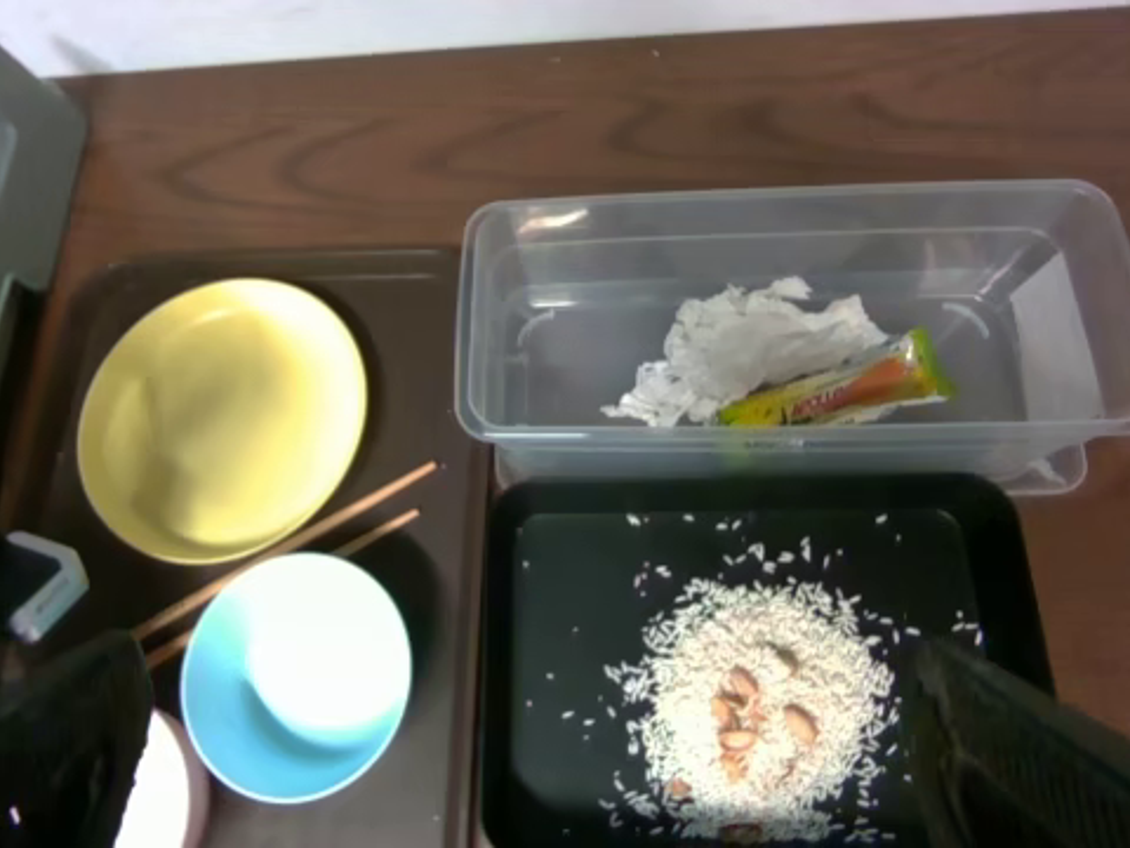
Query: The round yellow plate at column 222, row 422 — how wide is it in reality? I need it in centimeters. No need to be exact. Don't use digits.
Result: Nineteen centimetres
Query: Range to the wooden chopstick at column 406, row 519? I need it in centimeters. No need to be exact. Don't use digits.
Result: Forty-five centimetres
